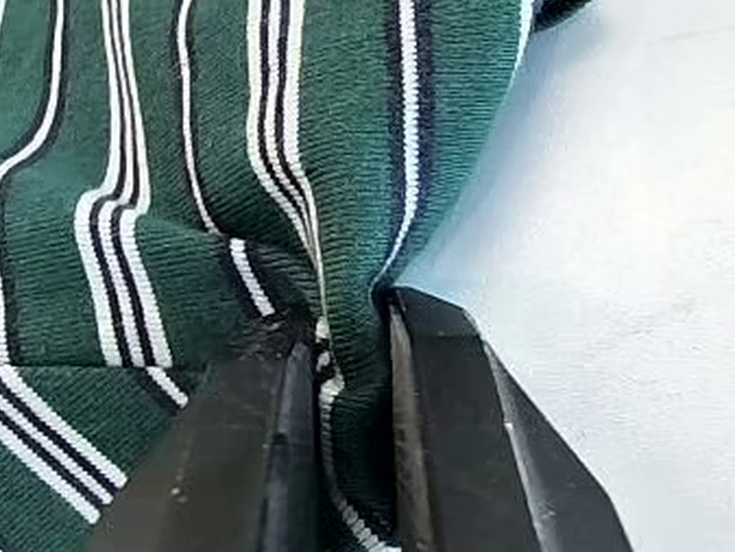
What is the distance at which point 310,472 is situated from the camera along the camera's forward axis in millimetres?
76

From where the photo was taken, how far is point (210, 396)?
0.232ft

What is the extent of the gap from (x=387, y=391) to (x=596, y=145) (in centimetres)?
5.6

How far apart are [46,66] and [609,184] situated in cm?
11.7

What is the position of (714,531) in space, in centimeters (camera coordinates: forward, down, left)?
(9.2, 3.4, -4.6)

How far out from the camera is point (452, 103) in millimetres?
100

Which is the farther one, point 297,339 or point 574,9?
point 574,9

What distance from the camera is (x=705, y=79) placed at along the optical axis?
0.360 feet

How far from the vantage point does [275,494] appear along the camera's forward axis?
2.43 inches

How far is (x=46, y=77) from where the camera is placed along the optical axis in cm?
13.9

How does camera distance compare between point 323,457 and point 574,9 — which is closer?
point 323,457

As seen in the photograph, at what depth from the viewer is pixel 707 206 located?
0.10 metres

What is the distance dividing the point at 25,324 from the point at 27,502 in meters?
0.03

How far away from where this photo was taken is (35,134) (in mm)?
129

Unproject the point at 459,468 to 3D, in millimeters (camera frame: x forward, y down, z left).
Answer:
(62, 18, -8)

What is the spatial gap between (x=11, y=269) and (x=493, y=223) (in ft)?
0.26

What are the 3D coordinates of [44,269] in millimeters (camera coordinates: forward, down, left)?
(100, -1, 51)

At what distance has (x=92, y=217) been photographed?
107 mm

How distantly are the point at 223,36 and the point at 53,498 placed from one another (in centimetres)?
8.3

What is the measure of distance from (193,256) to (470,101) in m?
0.05

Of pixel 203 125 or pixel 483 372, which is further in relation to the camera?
pixel 203 125
